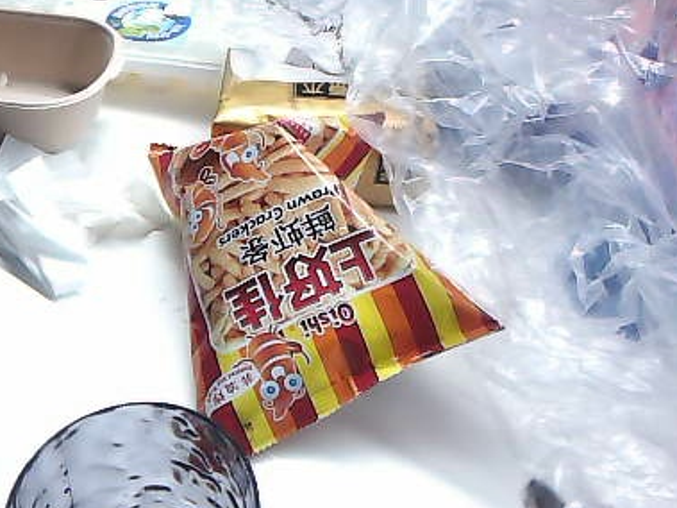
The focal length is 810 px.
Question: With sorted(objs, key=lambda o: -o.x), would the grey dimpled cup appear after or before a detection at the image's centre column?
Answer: after

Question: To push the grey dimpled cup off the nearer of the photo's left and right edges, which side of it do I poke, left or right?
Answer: right

